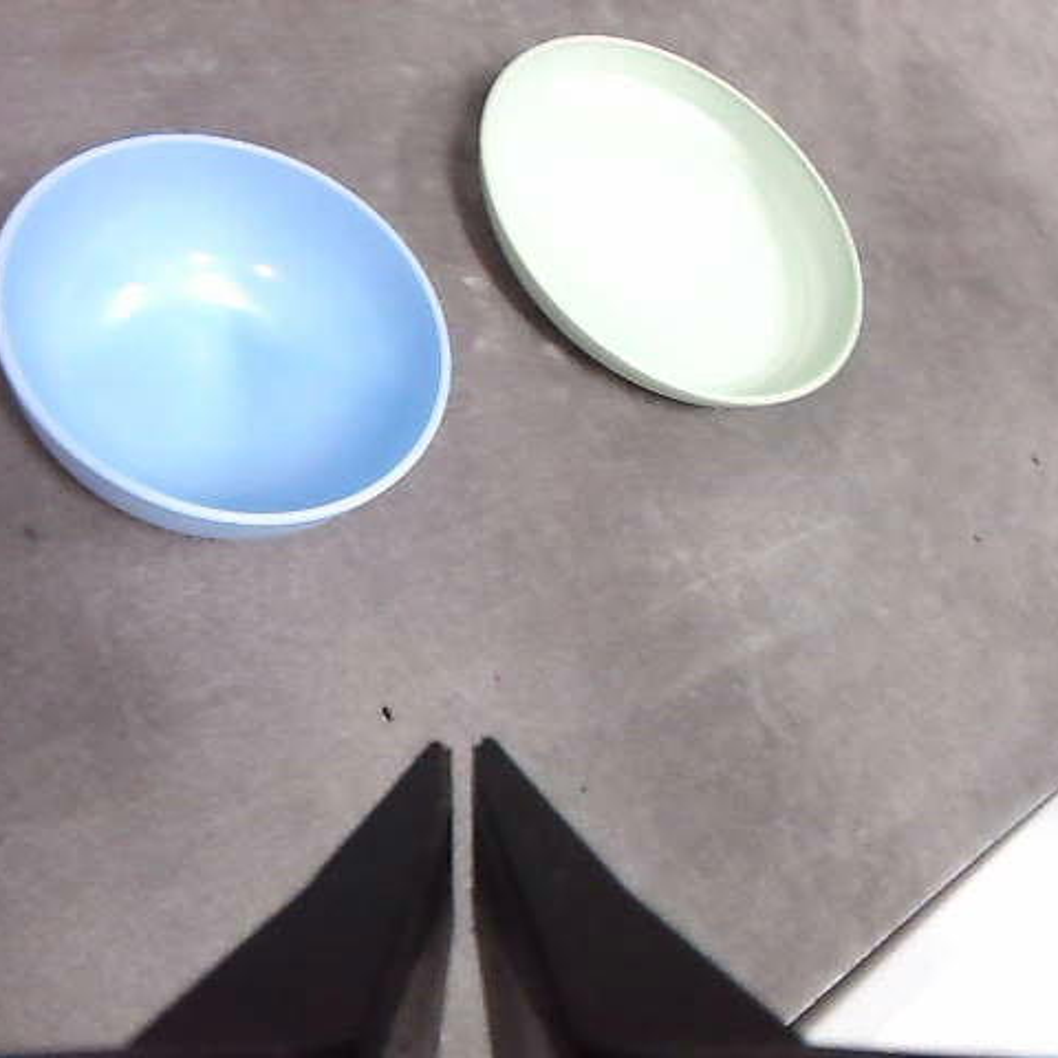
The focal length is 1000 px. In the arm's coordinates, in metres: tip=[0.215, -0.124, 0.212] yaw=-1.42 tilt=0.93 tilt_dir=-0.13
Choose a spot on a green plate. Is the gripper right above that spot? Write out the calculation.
Green plate: at (664, 221)
Spot straight below the gripper: (230, 963)
Error right in the picture: about 0.168 m
Error up in the picture: about 0.333 m
Picture right, in the arm's axes = (cos(yaw), sin(yaw)) = (cos(-1.42), sin(-1.42)) = (0.150, -0.989)
Picture up, in the arm's axes = (-sin(yaw), cos(yaw)) = (0.989, 0.150)
Move = error right * picture right + error up * picture up = 0.168 * (0.150, -0.989) + 0.333 * (0.989, 0.150) = (0.355, -0.116) m
Target = tip + move = (0.215, -0.124) + (0.355, -0.116) = (0.570, -0.240) m
Distance to move = sqrt(0.355^2 + (-0.116)^2) = 0.373 m
Lined up (within 0.02 m)? 0.373 >= 0.02, so no
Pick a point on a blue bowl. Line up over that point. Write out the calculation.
Blue bowl: at (219, 336)
Spot straight below the gripper: (230, 963)
Error right in the picture: about -0.030 m
Error up in the picture: about 0.198 m
Picture right, in the arm's axes = (cos(yaw), sin(yaw)) = (cos(-1.42), sin(-1.42)) = (0.150, -0.989)
Picture up, in the arm's axes = (-sin(yaw), cos(yaw)) = (0.989, 0.150)
Move = error right * picture right + error up * picture up = -0.030 * (0.150, -0.989) + 0.198 * (0.989, 0.150) = (0.191, 0.059) m
Target = tip + move = (0.215, -0.124) + (0.191, 0.059) = (0.406, -0.065) m
Distance to move = sqrt(0.191^2 + 0.059^2) = 0.200 m
Lined up to begin with (within 0.02 m)? 0.200 >= 0.02, so no
